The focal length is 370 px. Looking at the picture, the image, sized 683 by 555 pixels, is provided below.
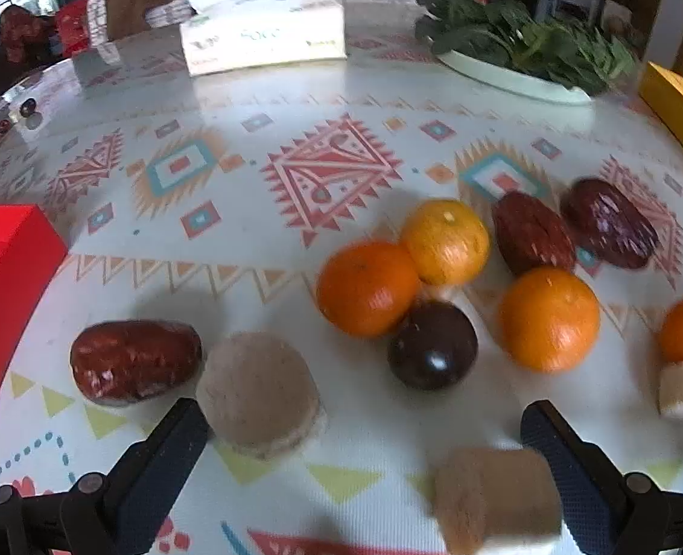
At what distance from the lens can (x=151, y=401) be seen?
11.6 centimetres

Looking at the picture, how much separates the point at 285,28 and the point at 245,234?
0.203m

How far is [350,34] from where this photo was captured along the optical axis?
0.330 m

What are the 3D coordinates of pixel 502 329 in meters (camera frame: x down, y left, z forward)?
(0.017, -0.053, 0.114)

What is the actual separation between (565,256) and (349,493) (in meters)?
0.110

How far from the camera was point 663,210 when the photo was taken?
0.166m

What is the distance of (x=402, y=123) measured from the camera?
8.30 inches

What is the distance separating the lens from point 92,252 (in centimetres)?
16.2

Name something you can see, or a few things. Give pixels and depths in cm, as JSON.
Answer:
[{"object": "dark plum", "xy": [432, 345], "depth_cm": 10.2}]

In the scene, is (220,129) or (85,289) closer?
(85,289)

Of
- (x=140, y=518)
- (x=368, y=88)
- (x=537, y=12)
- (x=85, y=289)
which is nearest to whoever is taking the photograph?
(x=140, y=518)

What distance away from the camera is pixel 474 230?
12.0 cm

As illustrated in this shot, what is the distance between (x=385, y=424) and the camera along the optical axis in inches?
4.31

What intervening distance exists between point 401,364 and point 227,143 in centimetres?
17.1

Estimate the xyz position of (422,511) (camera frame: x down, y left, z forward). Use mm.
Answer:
(69, -23, 92)

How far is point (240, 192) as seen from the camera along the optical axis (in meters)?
0.178

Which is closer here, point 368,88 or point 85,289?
point 85,289

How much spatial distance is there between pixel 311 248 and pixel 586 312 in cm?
10.7
